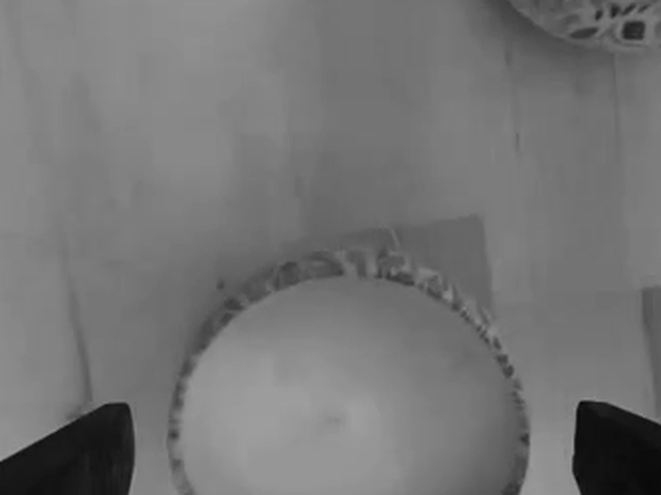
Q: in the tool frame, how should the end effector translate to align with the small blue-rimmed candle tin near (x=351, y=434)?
0.003m left, 0.001m up
